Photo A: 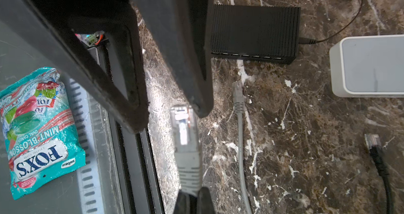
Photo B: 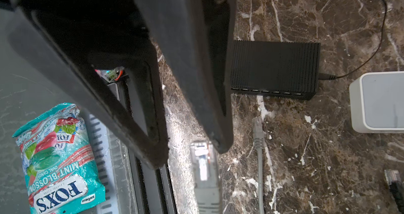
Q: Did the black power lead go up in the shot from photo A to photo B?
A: no
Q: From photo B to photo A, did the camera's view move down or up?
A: down
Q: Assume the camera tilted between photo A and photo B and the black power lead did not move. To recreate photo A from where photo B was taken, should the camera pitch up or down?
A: down
